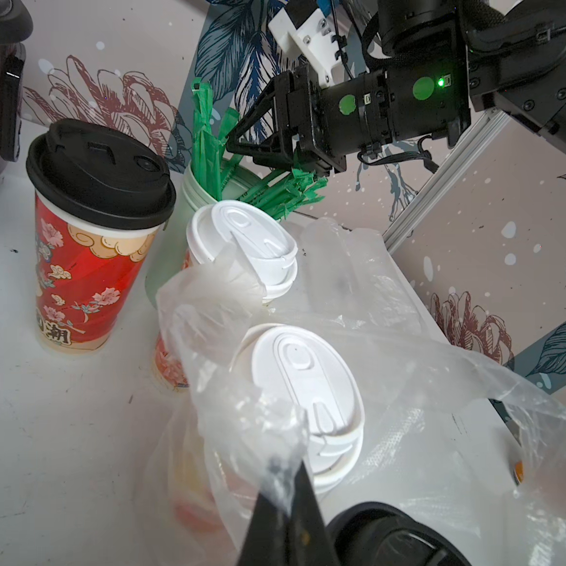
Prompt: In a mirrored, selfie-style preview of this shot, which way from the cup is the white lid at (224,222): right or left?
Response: left

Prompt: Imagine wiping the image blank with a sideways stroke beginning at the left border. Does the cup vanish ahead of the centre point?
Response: yes

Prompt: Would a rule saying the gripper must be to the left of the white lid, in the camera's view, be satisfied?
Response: no

